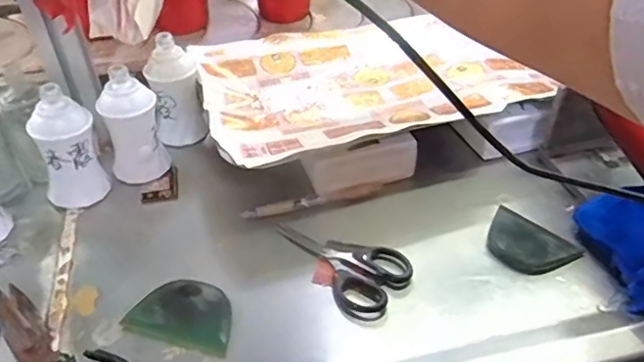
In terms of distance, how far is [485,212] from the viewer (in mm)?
545

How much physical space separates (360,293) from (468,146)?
0.244m

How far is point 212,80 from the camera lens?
599mm

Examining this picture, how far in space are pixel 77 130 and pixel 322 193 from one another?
0.237 m

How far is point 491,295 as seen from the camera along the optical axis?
46.7 cm

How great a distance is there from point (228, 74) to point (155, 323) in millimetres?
291

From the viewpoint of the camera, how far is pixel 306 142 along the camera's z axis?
1.748 ft

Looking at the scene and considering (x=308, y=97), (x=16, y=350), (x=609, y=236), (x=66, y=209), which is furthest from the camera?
(x=308, y=97)

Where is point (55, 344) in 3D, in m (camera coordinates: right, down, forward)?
(-0.207, 0.127, 0.433)

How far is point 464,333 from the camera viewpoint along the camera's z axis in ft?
1.461

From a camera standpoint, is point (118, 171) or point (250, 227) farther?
point (118, 171)

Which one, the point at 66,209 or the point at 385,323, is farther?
the point at 66,209

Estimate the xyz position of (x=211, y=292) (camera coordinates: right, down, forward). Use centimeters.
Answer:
(-9.2, 9.2, 46.3)

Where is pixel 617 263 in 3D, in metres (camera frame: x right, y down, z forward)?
(0.253, 0.071, 0.478)

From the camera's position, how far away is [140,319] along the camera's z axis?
44.9 centimetres

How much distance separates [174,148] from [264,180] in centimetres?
12.3

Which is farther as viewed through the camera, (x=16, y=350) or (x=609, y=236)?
(x=609, y=236)

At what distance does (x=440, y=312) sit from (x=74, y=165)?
1.184ft

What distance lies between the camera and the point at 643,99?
18.2cm

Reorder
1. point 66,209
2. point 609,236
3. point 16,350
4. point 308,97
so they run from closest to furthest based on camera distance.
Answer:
1. point 16,350
2. point 609,236
3. point 66,209
4. point 308,97

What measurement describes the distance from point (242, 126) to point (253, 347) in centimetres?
22.5

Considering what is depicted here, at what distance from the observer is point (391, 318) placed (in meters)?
0.458

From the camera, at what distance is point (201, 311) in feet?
1.479
